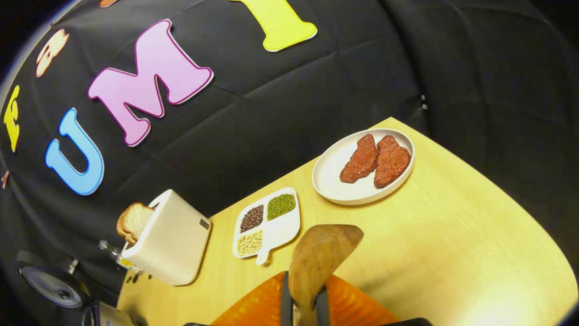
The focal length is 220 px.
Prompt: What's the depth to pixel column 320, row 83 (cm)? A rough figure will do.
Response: Somewhere near 58 cm.

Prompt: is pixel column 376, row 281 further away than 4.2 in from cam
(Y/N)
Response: Y

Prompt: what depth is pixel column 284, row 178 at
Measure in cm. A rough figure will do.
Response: It's roughly 52 cm from the lens.

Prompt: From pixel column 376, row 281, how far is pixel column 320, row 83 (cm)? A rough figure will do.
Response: About 56 cm, straight-line.

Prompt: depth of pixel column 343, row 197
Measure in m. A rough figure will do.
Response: I'd estimate 0.34 m.

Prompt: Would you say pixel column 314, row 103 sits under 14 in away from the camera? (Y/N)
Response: N

